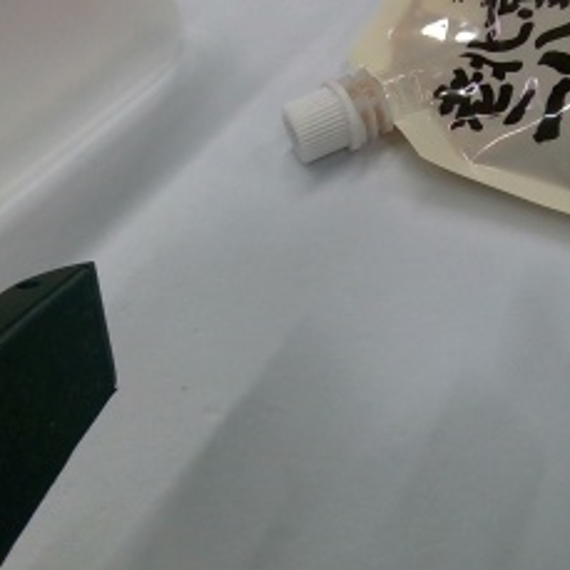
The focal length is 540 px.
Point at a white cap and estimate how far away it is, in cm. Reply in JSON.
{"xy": [322, 118], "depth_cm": 14.6}
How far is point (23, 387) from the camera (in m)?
0.07
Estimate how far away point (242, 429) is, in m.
0.12
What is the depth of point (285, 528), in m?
0.11
